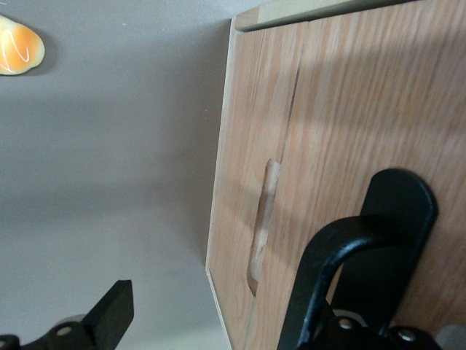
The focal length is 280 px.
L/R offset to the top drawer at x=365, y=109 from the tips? right: 0.069 metres
